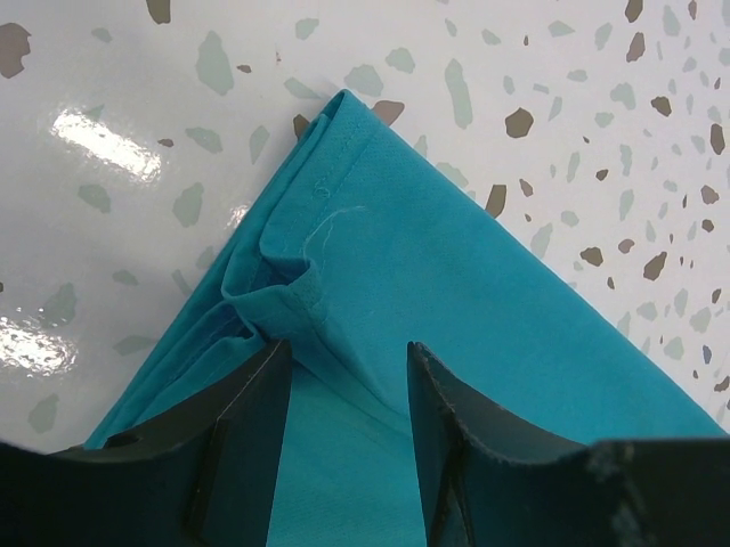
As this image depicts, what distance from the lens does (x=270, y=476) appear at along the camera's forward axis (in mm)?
115

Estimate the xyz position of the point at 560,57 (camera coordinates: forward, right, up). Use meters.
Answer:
(0.236, 0.101, 0.118)

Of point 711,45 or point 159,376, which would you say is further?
point 711,45

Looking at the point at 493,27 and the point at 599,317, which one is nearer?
the point at 493,27

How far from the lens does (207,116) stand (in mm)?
168

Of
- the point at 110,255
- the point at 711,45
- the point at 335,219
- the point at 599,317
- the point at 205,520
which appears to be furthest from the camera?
the point at 711,45

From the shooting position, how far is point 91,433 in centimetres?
16.2

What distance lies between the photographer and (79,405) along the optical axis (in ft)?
0.522

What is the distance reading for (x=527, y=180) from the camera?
23.4 centimetres

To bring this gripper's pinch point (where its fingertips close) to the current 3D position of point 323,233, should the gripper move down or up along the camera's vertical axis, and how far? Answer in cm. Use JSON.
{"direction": "up", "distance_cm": 4.3}

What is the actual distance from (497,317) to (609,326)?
8.2 cm

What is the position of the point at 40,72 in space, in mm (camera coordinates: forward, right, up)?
(146, -110, 68)

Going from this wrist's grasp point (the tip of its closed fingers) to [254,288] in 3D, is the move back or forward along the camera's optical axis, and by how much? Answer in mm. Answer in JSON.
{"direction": "forward", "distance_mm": 25}

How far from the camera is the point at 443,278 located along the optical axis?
21.1 cm

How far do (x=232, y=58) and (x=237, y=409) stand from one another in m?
0.140

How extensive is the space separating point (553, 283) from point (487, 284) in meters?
0.043

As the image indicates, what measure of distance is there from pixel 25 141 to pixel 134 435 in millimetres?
127

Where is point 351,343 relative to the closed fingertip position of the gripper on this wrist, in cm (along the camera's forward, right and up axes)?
(4.3, -0.1, -0.4)

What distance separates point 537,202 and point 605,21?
112 mm

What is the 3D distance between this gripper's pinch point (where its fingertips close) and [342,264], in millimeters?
51

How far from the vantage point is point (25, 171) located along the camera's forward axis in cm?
14.7

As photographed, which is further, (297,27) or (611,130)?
(611,130)

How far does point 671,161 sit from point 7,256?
1.138 feet

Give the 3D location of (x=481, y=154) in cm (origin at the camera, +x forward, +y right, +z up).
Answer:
(22.1, 5.4, 6.1)

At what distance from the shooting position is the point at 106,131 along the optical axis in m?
0.155

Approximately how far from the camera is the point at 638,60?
0.261 metres

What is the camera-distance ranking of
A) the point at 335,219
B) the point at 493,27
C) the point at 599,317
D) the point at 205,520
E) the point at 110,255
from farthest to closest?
the point at 599,317
the point at 493,27
the point at 335,219
the point at 110,255
the point at 205,520
